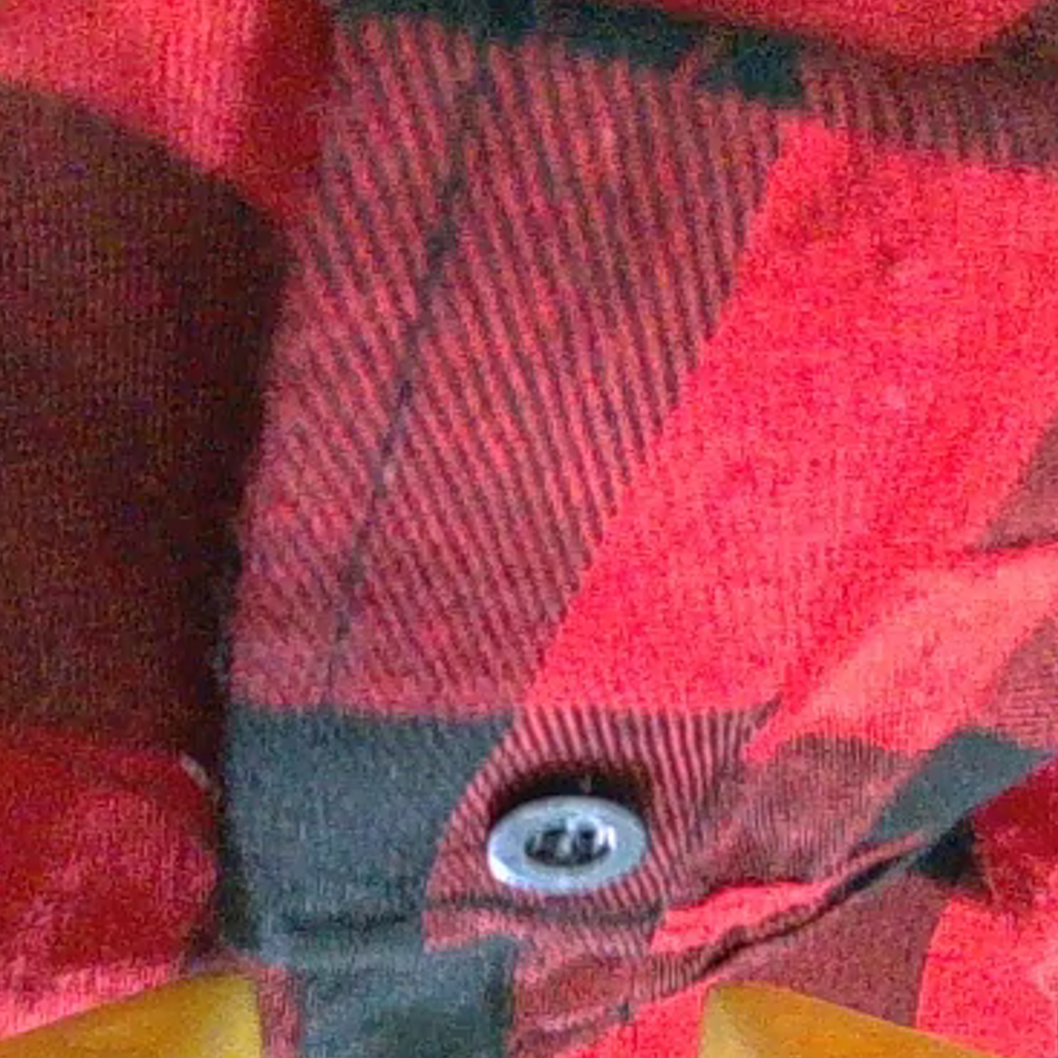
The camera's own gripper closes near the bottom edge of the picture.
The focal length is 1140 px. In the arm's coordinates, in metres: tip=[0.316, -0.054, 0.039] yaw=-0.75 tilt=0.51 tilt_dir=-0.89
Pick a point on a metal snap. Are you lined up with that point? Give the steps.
Metal snap: pixel (569, 843)
Going straight down, the gripper lands at: (449, 988)
Offset right in the image ≈ 0.006 m
Offset up in the image ≈ 0.022 m
Image right, in the arm's axes = (cos(yaw), sin(yaw)) = (cos(-0.75), sin(-0.75)) = (0.732, -0.682)
Image up, in the arm's axes = (-sin(yaw), cos(yaw)) = (0.682, 0.732)
Move = offset right × image right + offset up × image up = 0.006 × (0.732, -0.682) + 0.022 × (0.682, 0.732) = (0.019, 0.012) m
New position = tip + move = (0.316, -0.054) + (0.019, 0.012) = (0.335, -0.042) m
Length of the move = √(0.019² + 0.012²) = 0.022 m
Lined up (within 0.02 m)? 0.022 ≥ 0.02, so no
